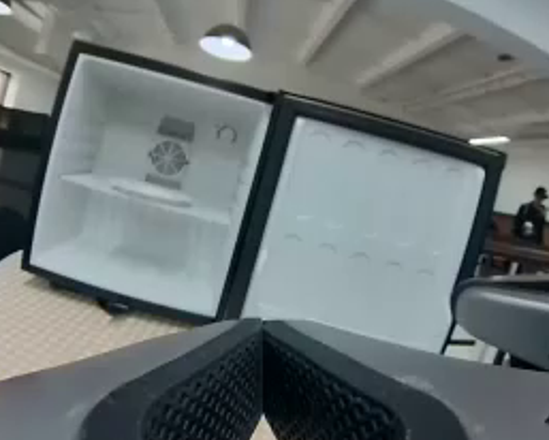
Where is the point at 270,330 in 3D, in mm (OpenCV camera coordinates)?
(-1, 38, 112)

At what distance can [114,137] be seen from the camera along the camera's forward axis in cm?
70.4

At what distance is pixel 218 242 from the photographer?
792mm

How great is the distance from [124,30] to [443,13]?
396.8 centimetres

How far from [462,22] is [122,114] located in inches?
66.36

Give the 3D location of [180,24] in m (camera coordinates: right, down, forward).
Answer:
(-1.211, -2.507, 3.572)

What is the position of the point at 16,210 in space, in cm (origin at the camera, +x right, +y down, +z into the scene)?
(-100.7, -0.3, 105.6)

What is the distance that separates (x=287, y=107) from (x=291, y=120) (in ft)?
0.073

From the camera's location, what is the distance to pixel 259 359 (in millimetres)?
111

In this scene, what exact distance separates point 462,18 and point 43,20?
4.597m

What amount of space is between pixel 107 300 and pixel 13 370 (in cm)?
22.6

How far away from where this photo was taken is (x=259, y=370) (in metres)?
0.111

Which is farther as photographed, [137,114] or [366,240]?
[137,114]

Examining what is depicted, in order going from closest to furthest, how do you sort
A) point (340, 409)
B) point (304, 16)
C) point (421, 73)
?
point (340, 409)
point (304, 16)
point (421, 73)

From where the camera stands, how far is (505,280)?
0.545 feet

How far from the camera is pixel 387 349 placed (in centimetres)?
9.1

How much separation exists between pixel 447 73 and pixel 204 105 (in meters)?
4.276

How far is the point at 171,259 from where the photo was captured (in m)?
0.784

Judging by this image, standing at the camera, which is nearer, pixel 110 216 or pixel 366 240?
pixel 366 240

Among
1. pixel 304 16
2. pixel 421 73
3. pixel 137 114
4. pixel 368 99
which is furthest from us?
pixel 368 99

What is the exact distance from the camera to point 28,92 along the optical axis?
10.698ft

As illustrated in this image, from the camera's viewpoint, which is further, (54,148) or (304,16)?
(304,16)

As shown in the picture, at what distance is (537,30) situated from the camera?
1.316 metres
